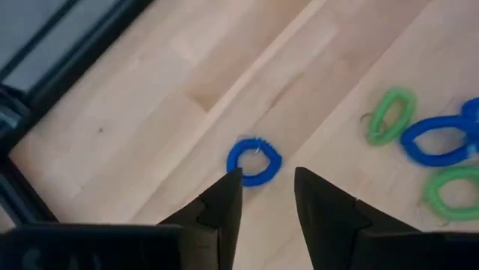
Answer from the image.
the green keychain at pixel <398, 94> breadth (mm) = 31
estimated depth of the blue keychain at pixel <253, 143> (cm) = 23.5
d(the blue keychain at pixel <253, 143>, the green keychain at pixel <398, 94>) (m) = 0.146
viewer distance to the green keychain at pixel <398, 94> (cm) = 22.9
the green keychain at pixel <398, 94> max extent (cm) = 6.4
